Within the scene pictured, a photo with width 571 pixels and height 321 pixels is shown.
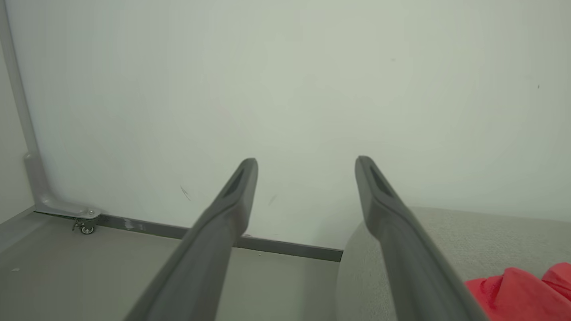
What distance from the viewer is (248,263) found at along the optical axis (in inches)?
30.07

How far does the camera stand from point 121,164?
0.770 m

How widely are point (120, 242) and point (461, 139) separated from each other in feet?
3.448

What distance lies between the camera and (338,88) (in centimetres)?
60.3

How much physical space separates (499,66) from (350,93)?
329mm

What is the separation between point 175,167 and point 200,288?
0.752 m

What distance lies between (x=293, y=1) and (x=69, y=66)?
62.9 centimetres

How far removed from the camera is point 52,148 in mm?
781

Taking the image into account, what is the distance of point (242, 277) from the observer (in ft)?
2.343

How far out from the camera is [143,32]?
2.063 ft

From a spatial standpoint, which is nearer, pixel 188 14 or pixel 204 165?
pixel 188 14

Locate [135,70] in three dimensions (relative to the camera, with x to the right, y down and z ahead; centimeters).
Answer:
(-39.4, -23.5, 66.4)

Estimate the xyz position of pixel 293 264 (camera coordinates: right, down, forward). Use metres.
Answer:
(0.027, 0.338, 0.775)

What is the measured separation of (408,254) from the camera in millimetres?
66

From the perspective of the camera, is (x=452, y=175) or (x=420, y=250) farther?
(x=452, y=175)

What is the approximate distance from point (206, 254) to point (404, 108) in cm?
62.8

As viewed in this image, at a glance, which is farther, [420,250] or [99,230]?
[99,230]

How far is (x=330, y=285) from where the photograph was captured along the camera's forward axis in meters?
0.709

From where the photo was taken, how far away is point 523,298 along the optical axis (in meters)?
0.216

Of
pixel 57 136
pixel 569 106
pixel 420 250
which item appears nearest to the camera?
pixel 420 250

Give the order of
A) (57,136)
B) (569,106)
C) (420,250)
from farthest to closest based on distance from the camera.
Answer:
(57,136)
(569,106)
(420,250)

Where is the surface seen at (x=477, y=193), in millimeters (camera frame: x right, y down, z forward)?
(527, 91, 640)

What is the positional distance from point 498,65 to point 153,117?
2.829ft
